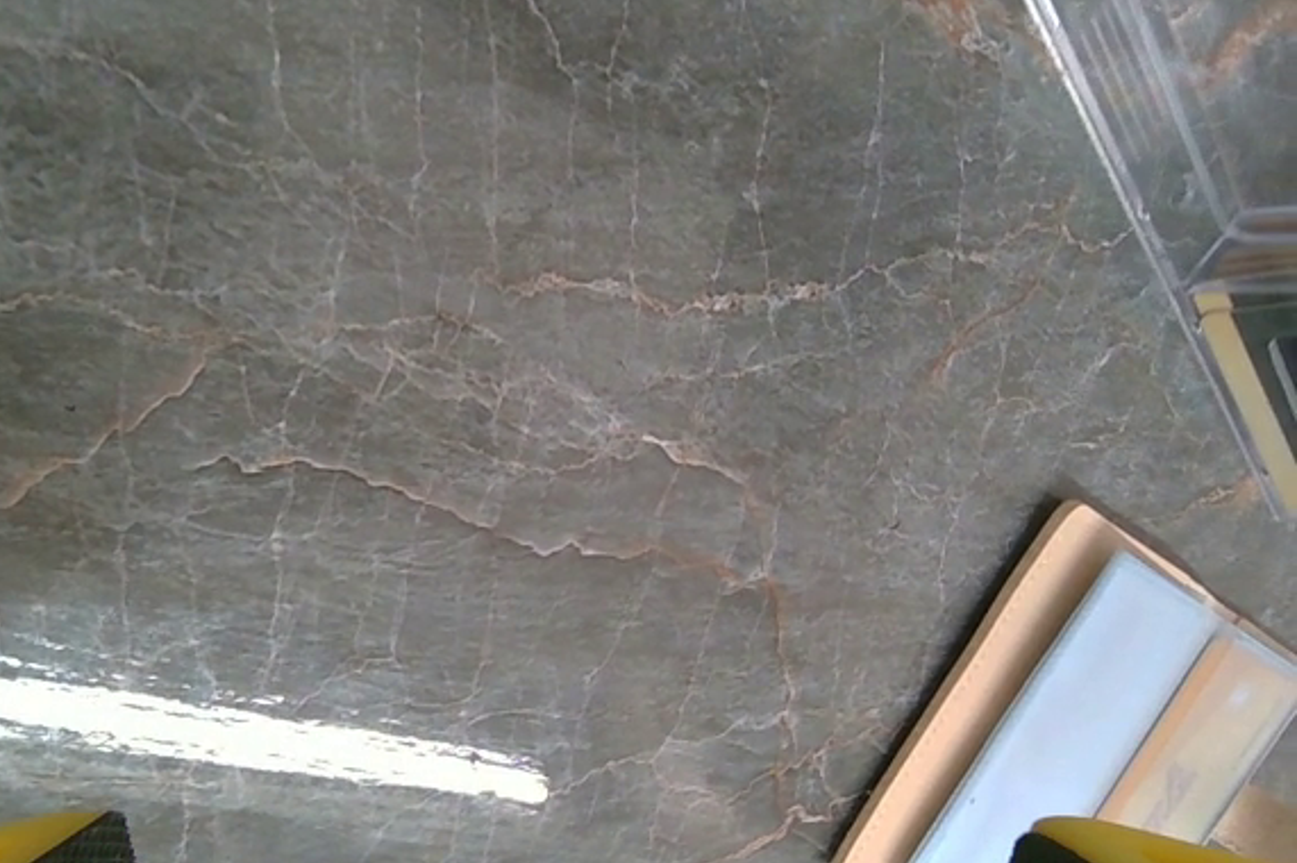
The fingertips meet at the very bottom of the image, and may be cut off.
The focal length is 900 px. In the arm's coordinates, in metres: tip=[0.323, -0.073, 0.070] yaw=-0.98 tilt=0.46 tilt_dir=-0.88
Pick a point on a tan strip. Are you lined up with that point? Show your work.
Tan strip: pixel (1207, 739)
Where the gripper would land: (407, 610)
Error right in the picture ≈ 0.219 m
Error up in the picture ≈ -0.090 m
Picture right, in the arm's axes = (cos(yaw), sin(yaw)) = (cos(-0.98), sin(-0.98)) = (0.557, -0.830)
Picture up, in the arm's axes = (-sin(yaw), cos(yaw)) = (0.830, 0.557)
Move = error right * picture right + error up * picture up = 0.219 * (0.557, -0.830) + (-0.090) * (0.830, 0.557) = (0.047, -0.232) m
Goal = tip + move = (0.323, -0.073) + (0.047, -0.232) = (0.370, -0.305) m
Length of the move = sqrt(0.047^2 + (-0.232)^2) = 0.237 m
Lined up (within 0.02 m)? 0.237 >= 0.02, so no
